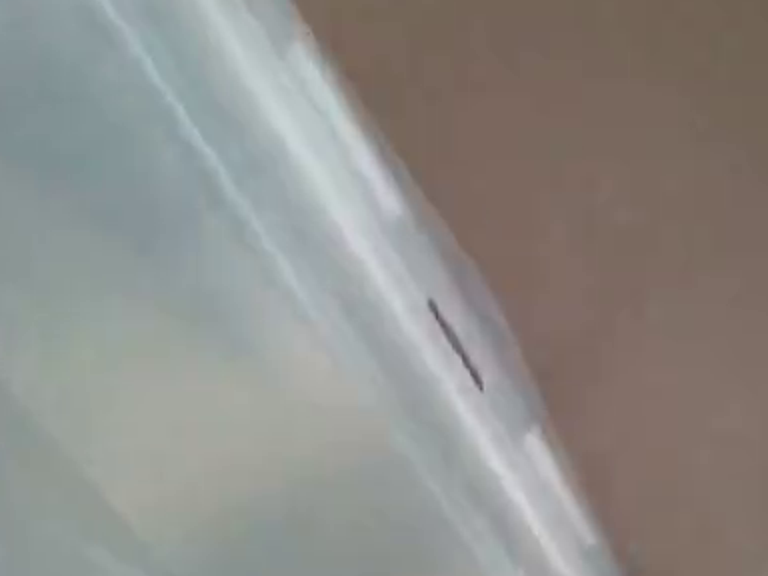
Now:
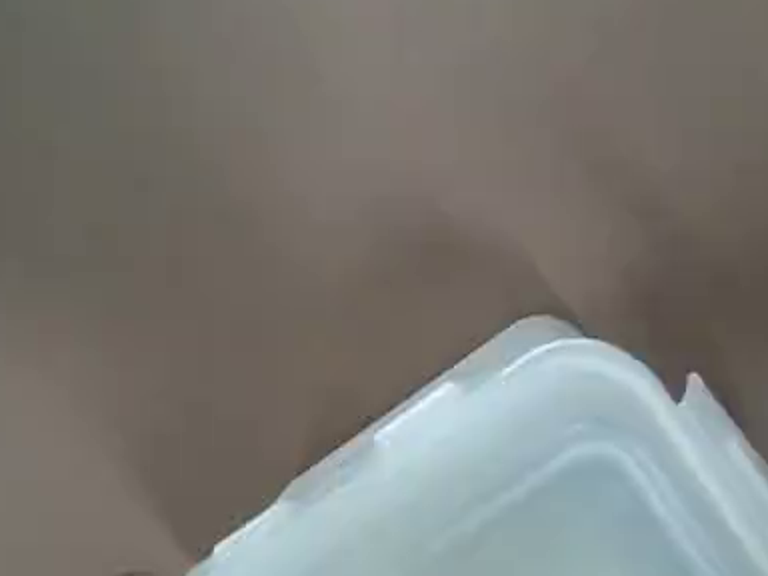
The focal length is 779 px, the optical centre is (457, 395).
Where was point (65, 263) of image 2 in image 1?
out of view
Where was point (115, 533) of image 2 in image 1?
out of view
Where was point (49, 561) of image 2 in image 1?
out of view
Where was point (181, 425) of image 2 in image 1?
out of view
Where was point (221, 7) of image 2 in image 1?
out of view
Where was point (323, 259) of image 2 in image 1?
out of view
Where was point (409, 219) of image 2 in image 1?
out of view
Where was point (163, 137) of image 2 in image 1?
out of view
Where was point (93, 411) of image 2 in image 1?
out of view
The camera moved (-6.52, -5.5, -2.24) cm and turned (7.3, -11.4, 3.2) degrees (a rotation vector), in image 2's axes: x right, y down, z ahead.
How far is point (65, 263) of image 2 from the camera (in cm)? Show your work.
In image 1: out of view, so can't triangulate
Estimated depth ≈ 27.9 cm
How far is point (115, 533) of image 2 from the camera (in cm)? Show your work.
In image 1: out of view, so can't triangulate
Estimated depth ≈ 30.5 cm
